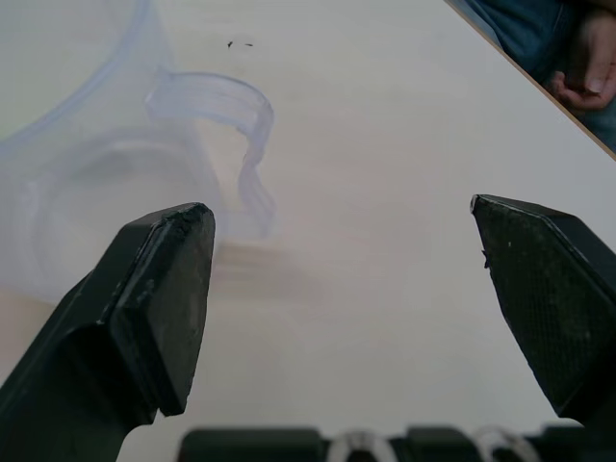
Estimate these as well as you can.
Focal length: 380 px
Give the depth of the spot at (580, 378) relative to the camera.
Options: 218 mm | 61 mm | 115 mm
61 mm
Estimate how far from the lens the spot at (197, 226) is.
Options: 84 mm | 133 mm
84 mm
Tell me which of the spot at (505, 292) and the spot at (573, 312) is more distant from the lens.
Options: the spot at (505, 292) | the spot at (573, 312)
the spot at (505, 292)
